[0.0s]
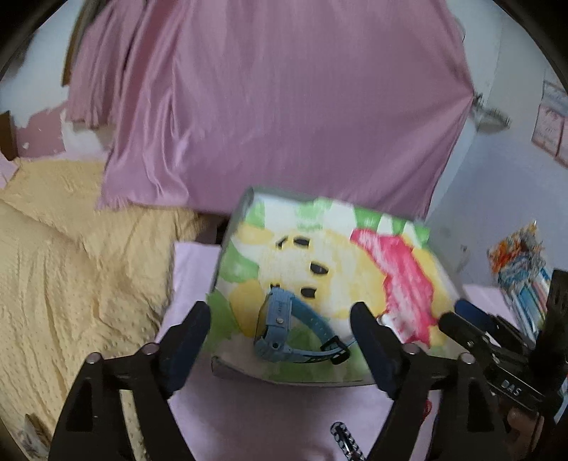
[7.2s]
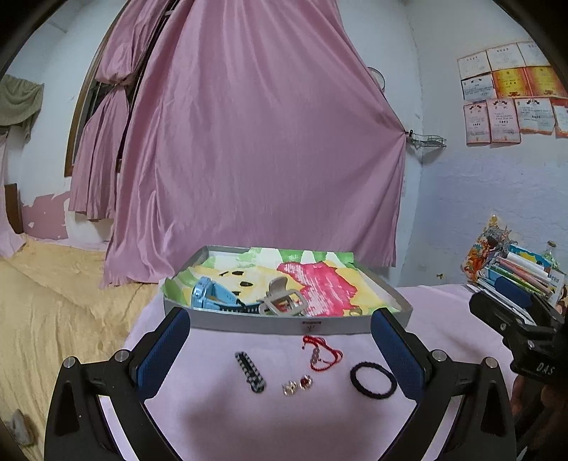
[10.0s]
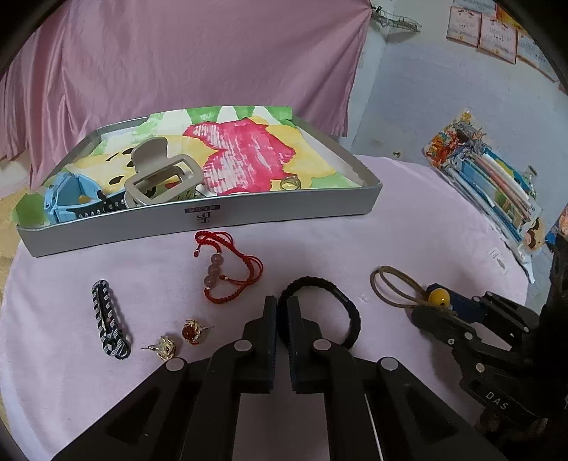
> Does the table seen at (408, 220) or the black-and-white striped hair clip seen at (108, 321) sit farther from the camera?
The table.
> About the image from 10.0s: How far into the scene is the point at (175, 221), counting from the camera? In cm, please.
13.8 cm.
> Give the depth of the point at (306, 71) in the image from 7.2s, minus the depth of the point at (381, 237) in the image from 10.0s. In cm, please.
72.2 cm.
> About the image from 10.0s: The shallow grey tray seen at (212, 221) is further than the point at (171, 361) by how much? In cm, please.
8.8 cm.
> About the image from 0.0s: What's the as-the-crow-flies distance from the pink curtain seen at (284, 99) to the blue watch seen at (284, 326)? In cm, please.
82.5 cm.
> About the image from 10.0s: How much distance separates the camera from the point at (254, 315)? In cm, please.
12.3 cm.
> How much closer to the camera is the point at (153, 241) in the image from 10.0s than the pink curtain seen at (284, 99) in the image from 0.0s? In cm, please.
55.3 cm.
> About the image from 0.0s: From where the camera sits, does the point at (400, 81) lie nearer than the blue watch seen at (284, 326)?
No.
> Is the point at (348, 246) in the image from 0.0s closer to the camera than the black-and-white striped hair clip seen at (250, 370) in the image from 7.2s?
No.
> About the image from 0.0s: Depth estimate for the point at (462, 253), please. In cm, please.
98.0 cm.
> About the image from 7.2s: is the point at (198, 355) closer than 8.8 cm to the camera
No.
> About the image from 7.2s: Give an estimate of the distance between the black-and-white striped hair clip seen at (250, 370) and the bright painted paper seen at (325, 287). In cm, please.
25.3 cm.
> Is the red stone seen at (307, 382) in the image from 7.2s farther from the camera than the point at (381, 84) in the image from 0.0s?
No.
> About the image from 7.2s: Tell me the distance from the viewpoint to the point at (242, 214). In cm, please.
104.6 cm.
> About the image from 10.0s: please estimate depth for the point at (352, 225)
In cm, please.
19.9 cm.
